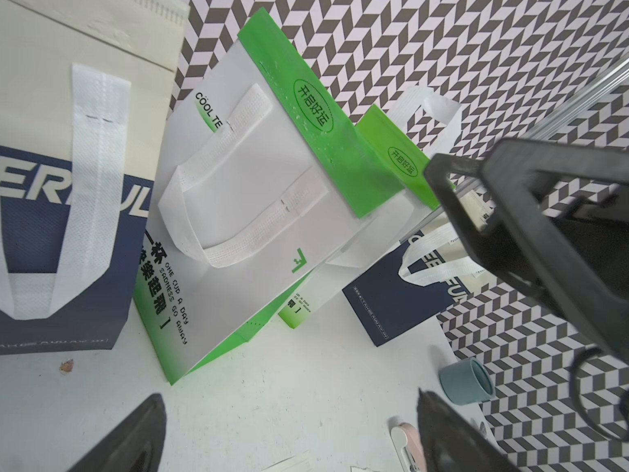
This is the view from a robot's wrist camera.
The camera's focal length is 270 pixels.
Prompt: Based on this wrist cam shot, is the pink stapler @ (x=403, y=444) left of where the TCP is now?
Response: No

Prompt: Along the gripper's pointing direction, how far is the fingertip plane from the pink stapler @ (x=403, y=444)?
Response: That'd be 17.8 centimetres.

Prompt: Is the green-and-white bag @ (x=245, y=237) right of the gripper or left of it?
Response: The answer is left.

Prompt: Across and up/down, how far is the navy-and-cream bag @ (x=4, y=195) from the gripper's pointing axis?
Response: It's 13.7 centimetres to the left and 4.7 centimetres up.

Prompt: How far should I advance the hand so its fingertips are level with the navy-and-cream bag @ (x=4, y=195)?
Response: The navy-and-cream bag @ (x=4, y=195): 7.0 centimetres.

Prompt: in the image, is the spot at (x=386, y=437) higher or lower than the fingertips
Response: In the image, the spot at (x=386, y=437) appears lower than the fingertips.

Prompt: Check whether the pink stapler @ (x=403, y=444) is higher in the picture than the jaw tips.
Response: No.

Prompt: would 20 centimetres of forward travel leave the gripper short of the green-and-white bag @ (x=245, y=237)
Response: No

